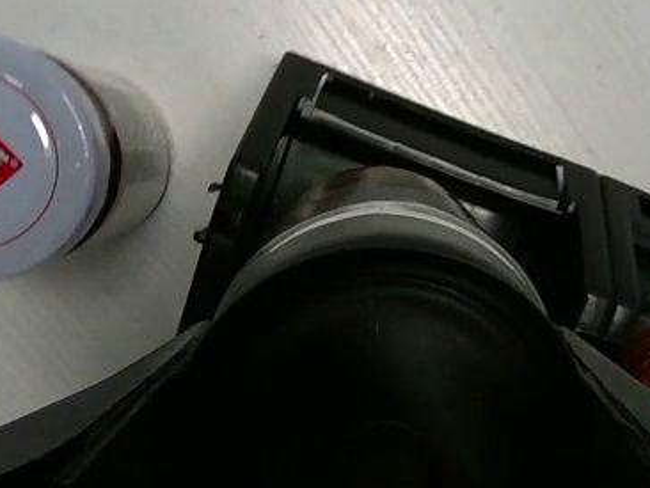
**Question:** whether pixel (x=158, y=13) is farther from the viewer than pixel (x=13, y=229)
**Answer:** yes

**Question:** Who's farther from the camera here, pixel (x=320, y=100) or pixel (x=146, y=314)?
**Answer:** pixel (x=146, y=314)

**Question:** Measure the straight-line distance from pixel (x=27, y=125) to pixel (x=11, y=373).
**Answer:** 0.139m

